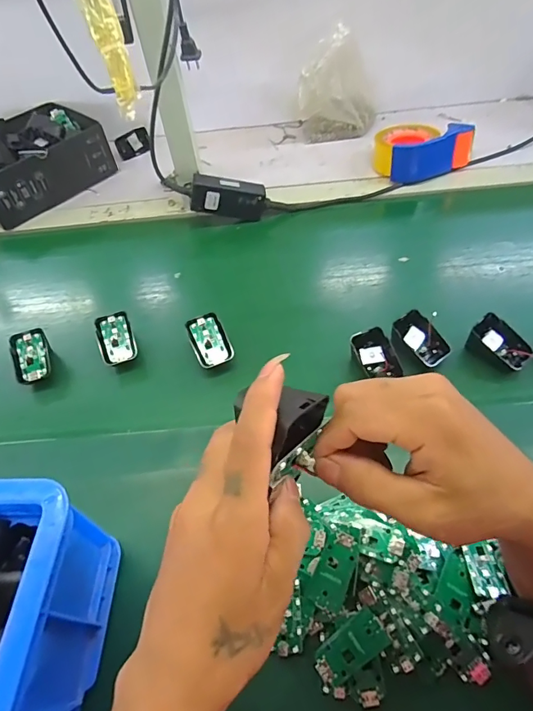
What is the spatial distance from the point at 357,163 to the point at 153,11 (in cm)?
40.6

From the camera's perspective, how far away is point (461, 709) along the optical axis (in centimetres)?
34.4

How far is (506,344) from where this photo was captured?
0.52 meters

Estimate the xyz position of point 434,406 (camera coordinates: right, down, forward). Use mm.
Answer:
(78, 24, 204)

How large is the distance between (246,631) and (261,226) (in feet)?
2.19

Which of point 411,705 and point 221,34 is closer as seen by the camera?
point 411,705

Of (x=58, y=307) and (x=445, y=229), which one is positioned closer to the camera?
(x=58, y=307)

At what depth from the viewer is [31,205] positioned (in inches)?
29.65

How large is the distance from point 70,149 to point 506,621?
87.4 centimetres

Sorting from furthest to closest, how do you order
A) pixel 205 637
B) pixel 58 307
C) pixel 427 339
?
pixel 58 307, pixel 427 339, pixel 205 637

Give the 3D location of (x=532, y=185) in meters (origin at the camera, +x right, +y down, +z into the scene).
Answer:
(0.464, -0.297, 0.760)

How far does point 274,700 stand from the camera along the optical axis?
1.162 ft

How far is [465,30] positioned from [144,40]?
2.312 feet

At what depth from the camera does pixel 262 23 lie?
95.3 centimetres

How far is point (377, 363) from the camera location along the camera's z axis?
519 millimetres

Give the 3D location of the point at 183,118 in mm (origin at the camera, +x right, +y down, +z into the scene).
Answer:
(-119, -339, 623)

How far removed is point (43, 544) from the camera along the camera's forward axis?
300 mm

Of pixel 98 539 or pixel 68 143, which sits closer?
pixel 98 539

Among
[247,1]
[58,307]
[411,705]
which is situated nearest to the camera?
[411,705]

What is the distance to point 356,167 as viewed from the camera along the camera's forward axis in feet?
2.58

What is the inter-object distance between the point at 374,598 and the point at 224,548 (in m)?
0.26

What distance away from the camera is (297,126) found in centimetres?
89.5

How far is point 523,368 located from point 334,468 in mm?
381
